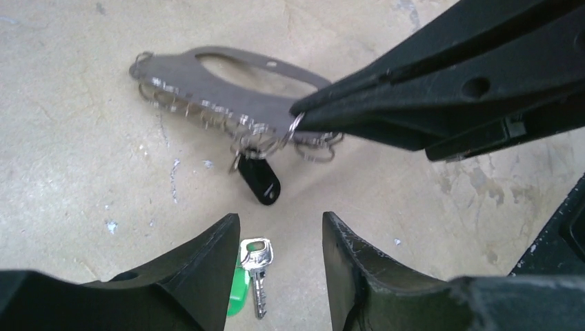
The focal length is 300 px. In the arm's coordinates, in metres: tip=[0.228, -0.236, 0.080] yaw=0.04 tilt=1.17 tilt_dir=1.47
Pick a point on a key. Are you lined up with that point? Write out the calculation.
Key: at (256, 255)
Where the gripper would land if lowered vertically: (254, 232)
Error right in the image ≈ 0.001 m
Error up in the image ≈ -0.016 m
Image right, in the arm's axes = (cos(yaw), sin(yaw)) = (cos(0.04), sin(0.04)) = (0.999, 0.040)
Image up, in the arm's axes = (-sin(yaw), cos(yaw)) = (-0.040, 0.999)
Move = error right × image right + error up × image up = 0.001 × (0.999, 0.040) + (-0.016) × (-0.040, 0.999) = (0.002, -0.016) m
Target = tip + move = (0.228, -0.236) + (0.002, -0.016) = (0.230, -0.252) m
Length of the move = √(0.002² + (-0.016)²) = 0.016 m
Lined up (within 0.02 m)? 0.016 < 0.02, so yes
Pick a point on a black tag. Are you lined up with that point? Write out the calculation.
Black tag: at (254, 169)
Where the gripper would land if lowered vertically: (254, 232)
Error right in the image ≈ -0.005 m
Error up in the image ≈ 0.041 m
Image right, in the arm's axes = (cos(yaw), sin(yaw)) = (cos(0.04), sin(0.04)) = (0.999, 0.040)
Image up, in the arm's axes = (-sin(yaw), cos(yaw)) = (-0.040, 0.999)
Move = error right × image right + error up × image up = -0.005 × (0.999, 0.040) + 0.041 × (-0.040, 0.999) = (-0.007, 0.041) m
Target = tip + move = (0.228, -0.236) + (-0.007, 0.041) = (0.221, -0.195) m
Length of the move = √((-0.007)² + 0.041²) = 0.042 m
Lined up (within 0.02 m)? 0.042 ≥ 0.02, so no
